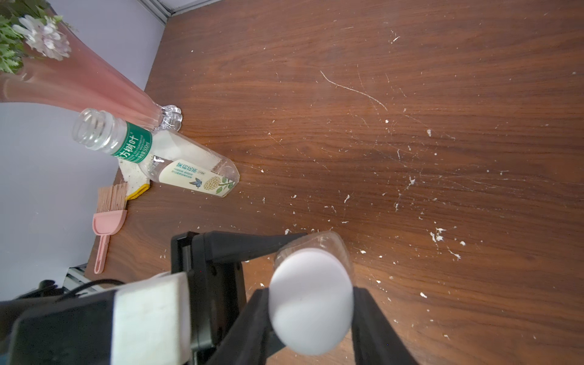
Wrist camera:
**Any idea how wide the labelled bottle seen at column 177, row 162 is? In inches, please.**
2.5 inches

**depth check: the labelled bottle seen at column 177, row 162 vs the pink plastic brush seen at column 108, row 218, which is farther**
the pink plastic brush

